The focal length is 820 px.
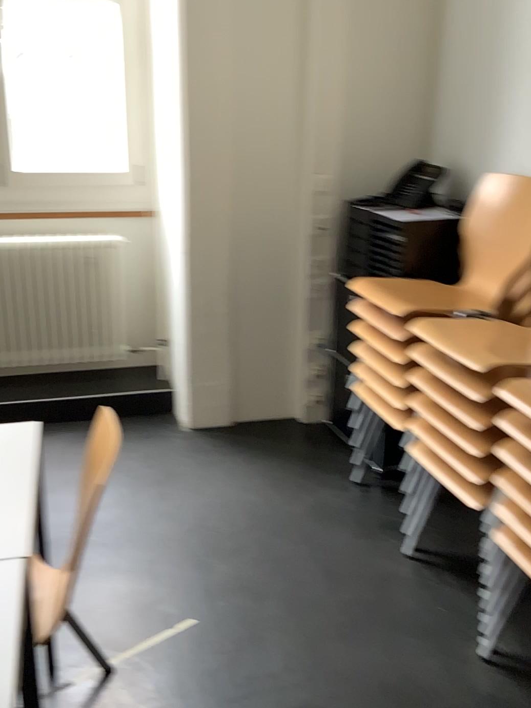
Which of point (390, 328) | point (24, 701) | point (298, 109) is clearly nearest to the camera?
point (24, 701)

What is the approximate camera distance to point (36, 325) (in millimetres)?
3836

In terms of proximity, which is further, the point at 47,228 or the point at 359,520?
the point at 47,228

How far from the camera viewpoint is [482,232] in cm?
290

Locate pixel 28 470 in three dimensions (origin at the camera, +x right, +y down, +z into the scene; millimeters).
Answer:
(-508, 251, 1765)

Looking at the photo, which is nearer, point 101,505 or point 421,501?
point 421,501

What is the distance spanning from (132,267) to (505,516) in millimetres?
2423

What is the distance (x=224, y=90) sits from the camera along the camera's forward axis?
3.30 meters

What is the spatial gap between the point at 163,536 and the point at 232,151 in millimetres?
1589

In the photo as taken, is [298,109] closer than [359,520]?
No

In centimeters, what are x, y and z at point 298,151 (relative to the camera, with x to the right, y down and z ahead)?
(13, -84, 341)

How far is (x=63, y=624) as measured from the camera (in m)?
2.34

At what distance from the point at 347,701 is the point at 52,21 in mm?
2945

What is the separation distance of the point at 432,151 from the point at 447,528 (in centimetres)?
171

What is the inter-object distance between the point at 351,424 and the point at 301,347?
656 millimetres

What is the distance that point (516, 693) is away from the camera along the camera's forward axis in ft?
7.18

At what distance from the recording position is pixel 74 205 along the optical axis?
12.6ft

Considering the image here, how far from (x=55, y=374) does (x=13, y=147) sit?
3.43 feet

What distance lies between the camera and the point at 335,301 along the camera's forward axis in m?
3.46

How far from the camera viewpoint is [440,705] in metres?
2.14

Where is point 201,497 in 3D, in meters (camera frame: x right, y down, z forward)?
(-0.24, 0.55, 3.14)

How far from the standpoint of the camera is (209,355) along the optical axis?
3.61m

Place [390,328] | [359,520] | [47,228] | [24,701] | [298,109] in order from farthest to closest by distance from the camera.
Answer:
1. [47,228]
2. [298,109]
3. [359,520]
4. [390,328]
5. [24,701]
